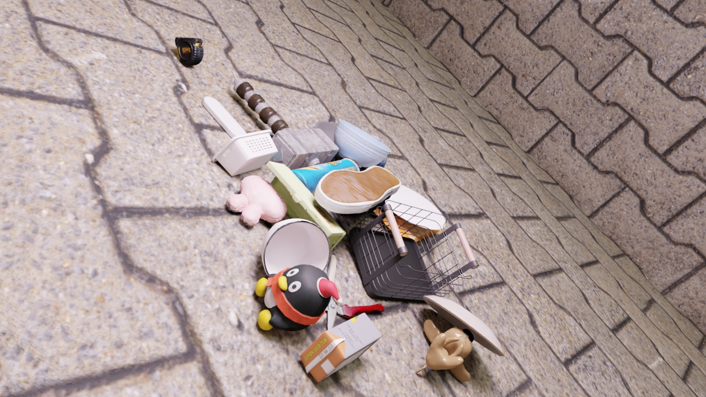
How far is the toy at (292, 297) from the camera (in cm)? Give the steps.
Edge pixels: (255, 293), (339, 293)
Physical size ≈ 12.7 cm
Apparent size = 339 - 255 = 84 px
Focal length ≈ 510 px
Depth = focal length * physical size / apparent size = 510 * 12.7 / 84 = 77.1 cm
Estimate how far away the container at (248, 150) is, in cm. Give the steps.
Edge pixels: (212, 161), (273, 140)
Physical size ≈ 12.7 cm
Apparent size = sqrt((273 - 212)^2 + (161 - 140)^2) = 65 px
Depth = focal length * physical size / apparent size = 510 * 12.7 / 65 = 99.6 cm
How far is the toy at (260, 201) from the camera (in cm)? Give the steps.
Edge pixels: (241, 181), (283, 218)
Physical size ≈ 10.4 cm
Apparent size = sqrt((283 - 241)^2 + (218 - 181)^2) = 56 px
Depth = focal length * physical size / apparent size = 510 * 10.4 / 56 = 94.7 cm
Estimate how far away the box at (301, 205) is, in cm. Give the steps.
Edge pixels: (266, 164), (338, 243)
Physical size ≈ 20.5 cm
Apparent size = sqrt((338 - 266)^2 + (243 - 164)^2) = 107 px
Depth = focal length * physical size / apparent size = 510 * 20.5 / 107 = 97.7 cm
